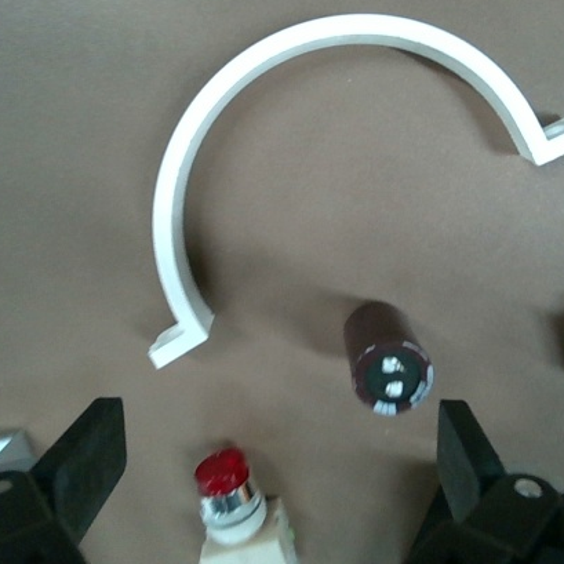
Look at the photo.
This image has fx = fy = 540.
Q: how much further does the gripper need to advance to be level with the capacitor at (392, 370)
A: 31 mm
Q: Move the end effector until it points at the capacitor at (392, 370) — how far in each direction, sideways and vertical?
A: 38 mm to the right / 12 mm up
